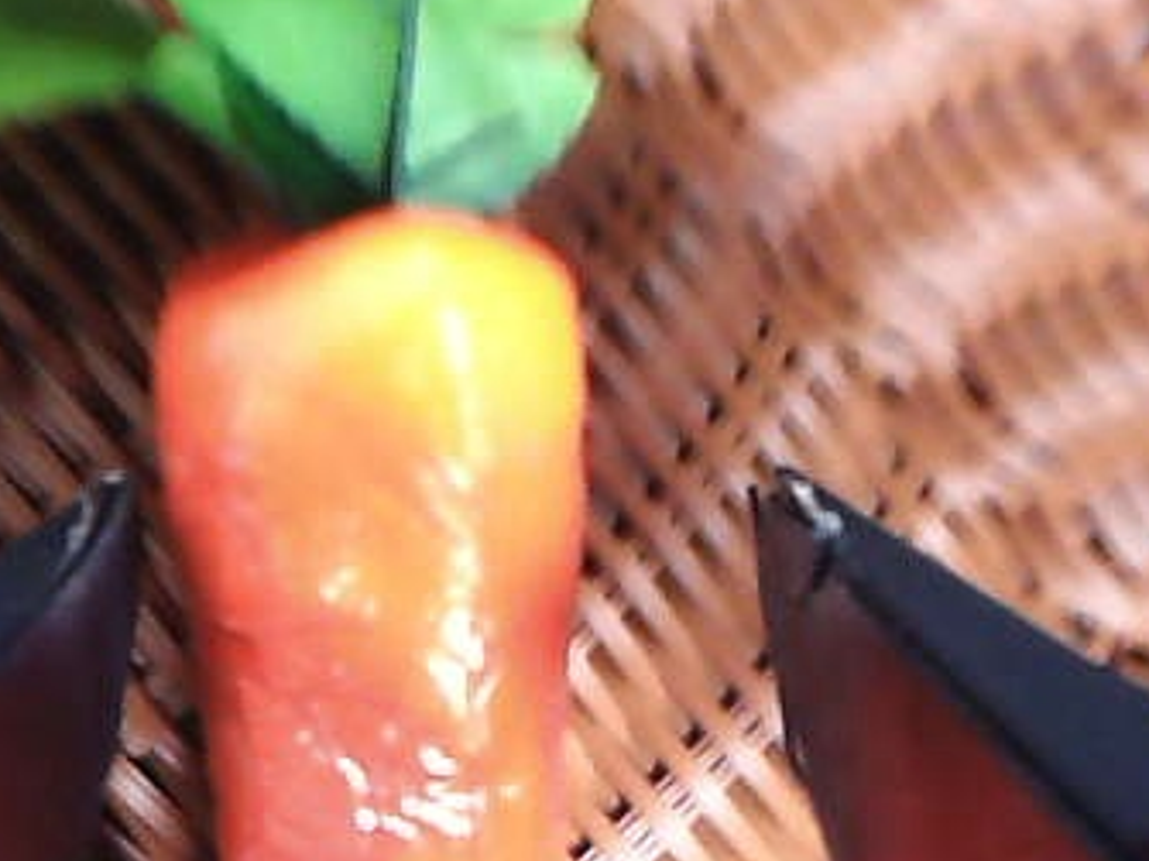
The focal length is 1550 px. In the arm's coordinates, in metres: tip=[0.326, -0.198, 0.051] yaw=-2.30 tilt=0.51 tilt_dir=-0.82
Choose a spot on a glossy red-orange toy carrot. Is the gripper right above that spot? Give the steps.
Glossy red-orange toy carrot: pixel (368, 584)
Where the gripper would land: (453, 526)
Gap right in the picture ≈ -0.007 m
Gap up in the picture ≈ -0.004 m
Picture right, in the arm's axes = (cos(yaw), sin(yaw)) = (cos(-2.30), sin(-2.30)) = (-0.666, -0.746)
Picture up, in the arm's axes = (-sin(yaw), cos(yaw)) = (0.746, -0.666)
Move = gap right × picture right + gap up × picture up = -0.007 × (-0.666, -0.746) + (-0.004) × (0.746, -0.666) = (0.002, 0.008) m
Target = tip + move = (0.326, -0.198) + (0.002, 0.008) = (0.328, -0.190) m
Distance to move = √(0.002² + 0.008²) = 0.008 m
Lined up (within 0.02 m)? 0.008 < 0.02, so yes
